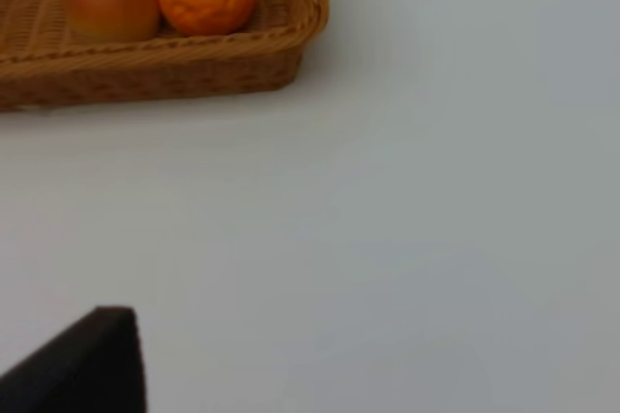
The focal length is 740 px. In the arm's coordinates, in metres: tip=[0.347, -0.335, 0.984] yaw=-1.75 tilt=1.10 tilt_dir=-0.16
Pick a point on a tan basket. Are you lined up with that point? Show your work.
Tan basket: pixel (159, 56)
Where the gripper would land if it went straight down: below the image
Error right in the image: about -0.156 m
Error up in the image: about 0.293 m
Image right, in the arm's axes = (cos(yaw), sin(yaw)) = (cos(-1.75), sin(-1.75)) = (-0.178, -0.984)
Image up, in the arm's axes = (-sin(yaw), cos(yaw)) = (0.984, -0.178)
Move = error right * image right + error up * image up = -0.156 * (-0.178, -0.984) + 0.293 * (0.984, -0.178) = (0.316, 0.101) m
Target = tip + move = (0.347, -0.335) + (0.316, 0.101) = (0.663, -0.234) m
Distance to move = sqrt(0.316^2 + 0.101^2) = 0.332 m
Lined up (within 0.02 m)? 0.332 >= 0.02, so no
